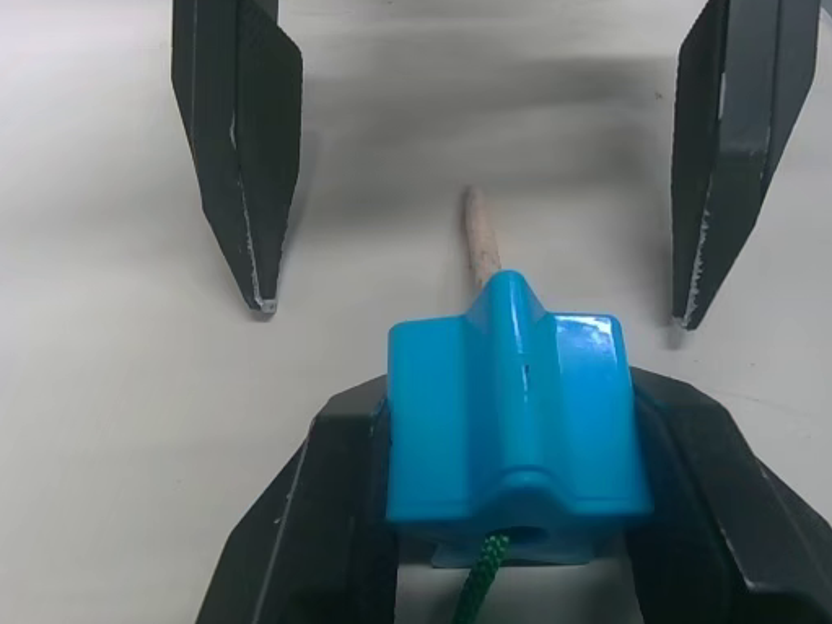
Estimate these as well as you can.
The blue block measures 29 mm across.
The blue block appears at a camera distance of 74 mm.
